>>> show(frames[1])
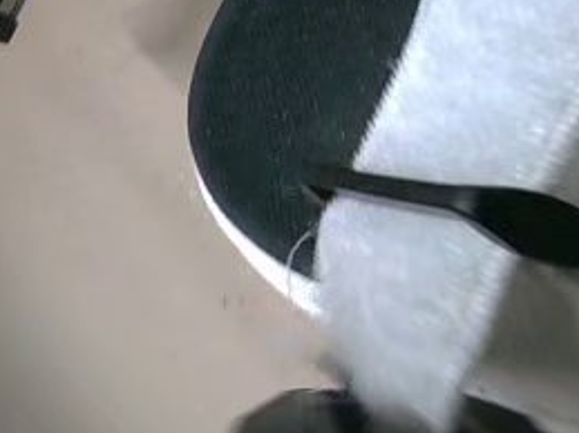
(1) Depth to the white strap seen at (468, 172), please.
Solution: 8.1 cm
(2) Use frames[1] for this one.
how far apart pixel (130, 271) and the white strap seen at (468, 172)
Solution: 9.2 cm
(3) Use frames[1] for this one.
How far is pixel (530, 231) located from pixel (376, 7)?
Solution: 7.6 cm
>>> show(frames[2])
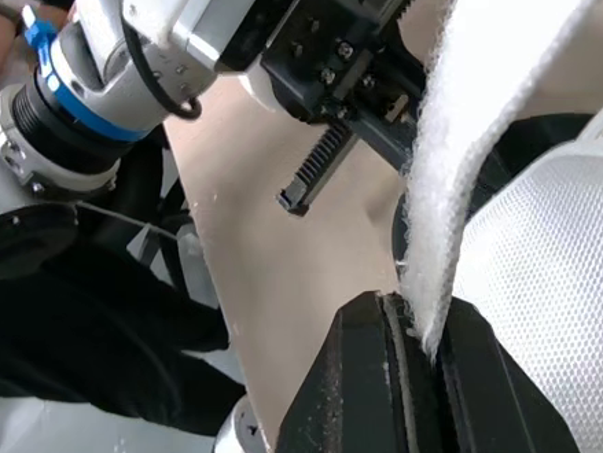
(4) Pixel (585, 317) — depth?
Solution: 13.2 cm
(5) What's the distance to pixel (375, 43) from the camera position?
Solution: 18.1 cm
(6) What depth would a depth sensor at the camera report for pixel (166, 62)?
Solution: 24.3 cm
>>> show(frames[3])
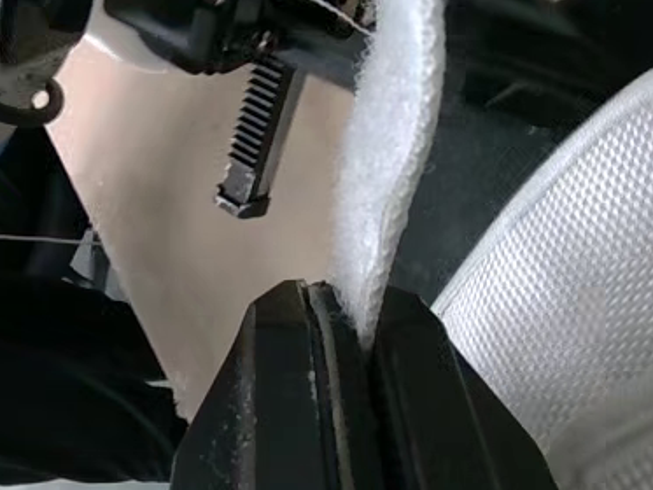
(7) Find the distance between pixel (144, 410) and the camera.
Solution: 87.7 cm
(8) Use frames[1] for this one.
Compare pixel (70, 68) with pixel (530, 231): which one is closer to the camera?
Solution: pixel (530, 231)
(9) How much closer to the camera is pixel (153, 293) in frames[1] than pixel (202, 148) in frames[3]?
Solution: 8.0 cm
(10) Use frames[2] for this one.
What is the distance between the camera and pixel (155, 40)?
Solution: 15.9 cm
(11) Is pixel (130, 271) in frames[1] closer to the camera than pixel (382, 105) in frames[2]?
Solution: yes
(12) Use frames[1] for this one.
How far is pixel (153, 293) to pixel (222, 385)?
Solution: 2.4 cm
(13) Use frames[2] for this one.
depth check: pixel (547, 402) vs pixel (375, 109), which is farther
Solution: pixel (375, 109)
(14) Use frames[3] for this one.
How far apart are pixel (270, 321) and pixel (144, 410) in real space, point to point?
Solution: 86.3 cm
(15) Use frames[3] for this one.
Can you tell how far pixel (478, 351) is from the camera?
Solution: 10.7 cm
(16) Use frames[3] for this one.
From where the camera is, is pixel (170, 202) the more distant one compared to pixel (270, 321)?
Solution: yes
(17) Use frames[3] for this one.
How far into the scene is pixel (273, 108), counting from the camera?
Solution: 15.6 cm
